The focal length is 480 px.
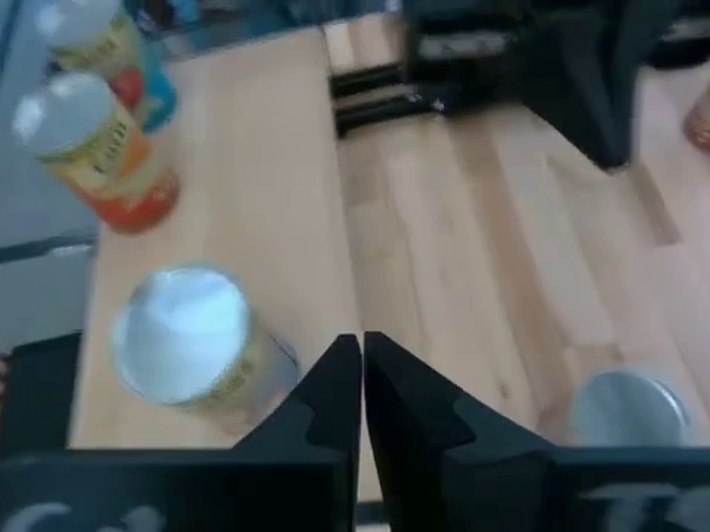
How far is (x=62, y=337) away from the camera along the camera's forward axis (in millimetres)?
1394

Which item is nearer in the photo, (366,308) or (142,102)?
(142,102)

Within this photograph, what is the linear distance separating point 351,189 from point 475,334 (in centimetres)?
20.1

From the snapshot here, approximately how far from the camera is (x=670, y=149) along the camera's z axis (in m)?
0.497

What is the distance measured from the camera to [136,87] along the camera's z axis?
0.354 meters

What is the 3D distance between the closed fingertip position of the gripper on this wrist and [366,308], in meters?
0.351

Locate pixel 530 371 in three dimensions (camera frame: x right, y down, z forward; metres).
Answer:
(0.147, 0.090, 0.418)

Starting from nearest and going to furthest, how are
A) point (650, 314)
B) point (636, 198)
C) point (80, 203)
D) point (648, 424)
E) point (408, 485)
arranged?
point (408, 485), point (648, 424), point (650, 314), point (636, 198), point (80, 203)

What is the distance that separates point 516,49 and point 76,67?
0.288 meters

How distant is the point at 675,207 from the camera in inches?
18.46

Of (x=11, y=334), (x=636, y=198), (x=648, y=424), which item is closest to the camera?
(x=648, y=424)

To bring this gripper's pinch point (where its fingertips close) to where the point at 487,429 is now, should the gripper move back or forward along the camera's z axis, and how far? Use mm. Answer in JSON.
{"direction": "back", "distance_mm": 45}

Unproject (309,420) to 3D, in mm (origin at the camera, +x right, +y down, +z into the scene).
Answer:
(-6, 21, 65)

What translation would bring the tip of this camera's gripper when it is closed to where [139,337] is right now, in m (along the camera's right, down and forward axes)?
(-0.096, 0.011, 0.094)

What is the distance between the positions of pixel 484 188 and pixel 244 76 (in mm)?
259

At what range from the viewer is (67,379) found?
4.357 ft

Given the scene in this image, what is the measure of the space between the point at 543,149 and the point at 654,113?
118mm

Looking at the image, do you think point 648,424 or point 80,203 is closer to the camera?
point 648,424

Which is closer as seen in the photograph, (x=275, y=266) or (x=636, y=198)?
(x=275, y=266)

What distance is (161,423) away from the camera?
282 millimetres

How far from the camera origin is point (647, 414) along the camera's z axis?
12.03 inches

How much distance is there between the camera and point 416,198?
50.7cm

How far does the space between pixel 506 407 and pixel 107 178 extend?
13.79 inches

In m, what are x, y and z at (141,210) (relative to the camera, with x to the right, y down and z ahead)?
(-0.150, -0.039, 0.325)

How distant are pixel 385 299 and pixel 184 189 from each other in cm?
21.0

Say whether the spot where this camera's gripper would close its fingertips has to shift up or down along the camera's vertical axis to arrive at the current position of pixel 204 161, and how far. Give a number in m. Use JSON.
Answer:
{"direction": "up", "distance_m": 0.102}

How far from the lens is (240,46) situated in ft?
1.391
